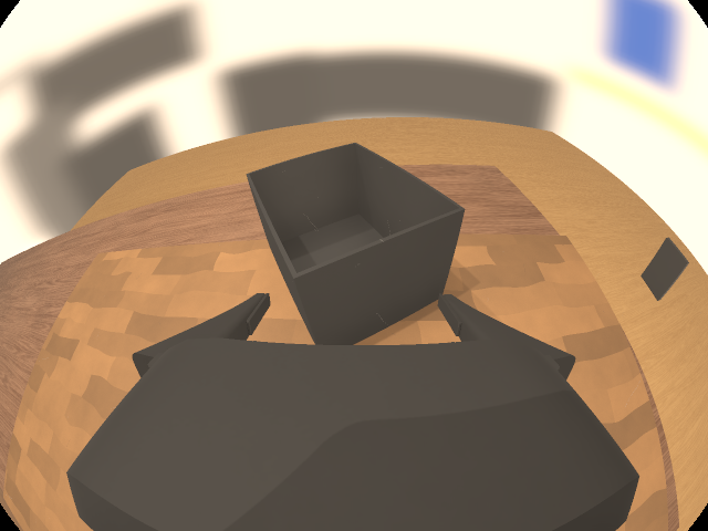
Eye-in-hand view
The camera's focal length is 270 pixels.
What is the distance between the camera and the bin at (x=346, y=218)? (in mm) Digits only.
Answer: 284
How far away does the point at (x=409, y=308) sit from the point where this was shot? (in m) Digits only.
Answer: 0.188
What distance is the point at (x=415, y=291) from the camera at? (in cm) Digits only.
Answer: 17.6
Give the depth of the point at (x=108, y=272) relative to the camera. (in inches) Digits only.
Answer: 10.1
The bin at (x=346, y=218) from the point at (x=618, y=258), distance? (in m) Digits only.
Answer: 2.522
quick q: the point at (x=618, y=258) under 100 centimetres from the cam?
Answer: no
